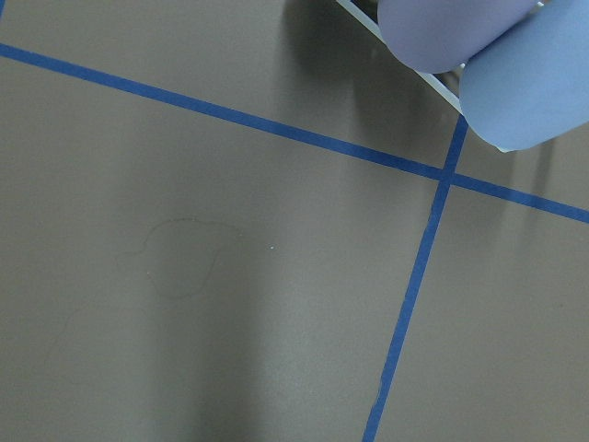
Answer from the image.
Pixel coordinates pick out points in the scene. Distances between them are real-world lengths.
what is distance between the spot at (130, 167) and the spot at (260, 223)
Tell me briefly.

Estimated: 11.6 centimetres.

Where along the depth axis is the spot at (247, 39), counting from the camera? Tell me briefly.

That's 34.1 centimetres.

the depth at the spot at (5, 420)? Tell me briefly.

About 35.8 centimetres from the camera.

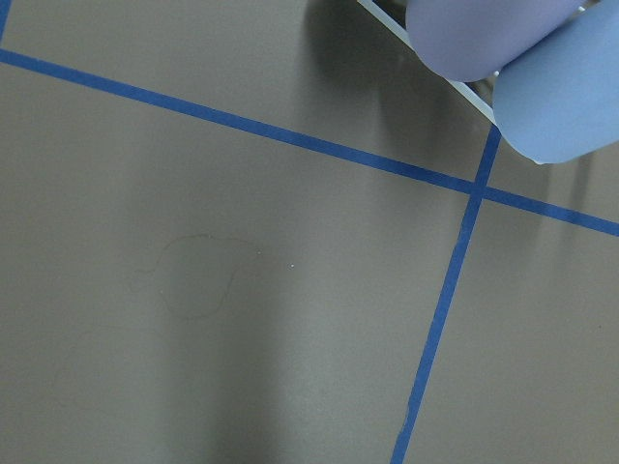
what is distance between the spot at (154, 157) and the spot at (316, 145)
Tell me briefly.

Estimated: 12.5 centimetres.

Where along the depth axis is the spot at (159, 381), counting from the camera? Tell me briefly.

That's 35.4 centimetres.

the depth at the spot at (29, 439)? Tell me briefly.

About 35.6 centimetres from the camera.

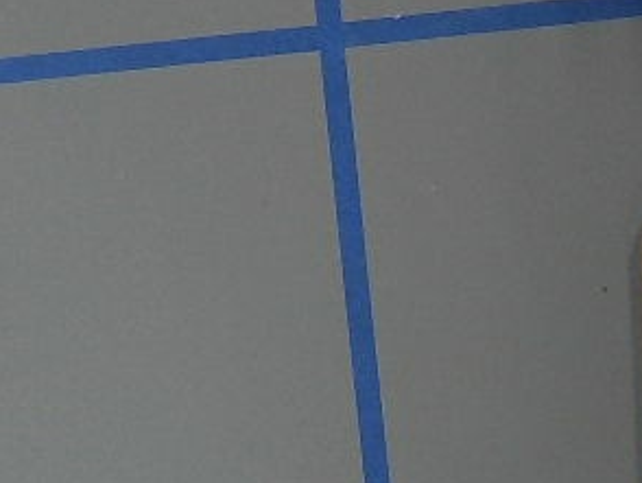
what is distance between the spot at (226, 234) and the spot at (518, 49)
Tell me briefly.

Estimated: 13.9 centimetres.

Where along the depth axis is the spot at (140, 175), counting from the camera? Tell me briefly.

That's 41.1 centimetres.

the depth at the spot at (173, 62)? Tell me briefly.

About 40.9 centimetres from the camera.

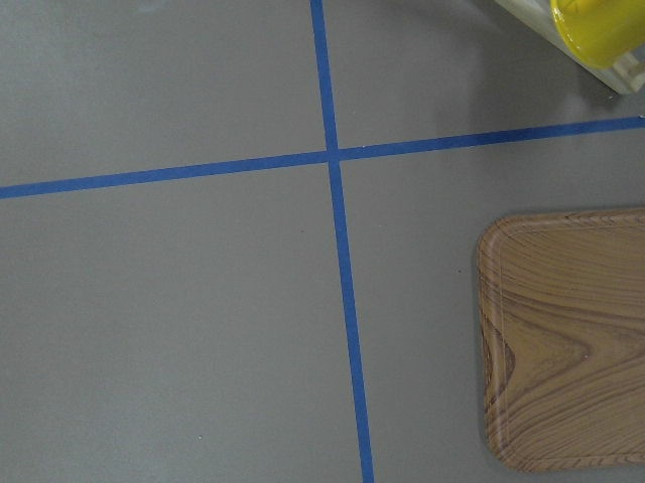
what is distance between the spot at (516, 439) and the spot at (495, 450)
Tell me briefly.

Estimated: 2.1 centimetres.

Where along the depth axis is the spot at (127, 417), counting from the camera? Tell me briefly.

That's 42.2 centimetres.

the depth at the spot at (516, 439)? Tell me briefly.

About 40.3 centimetres from the camera.

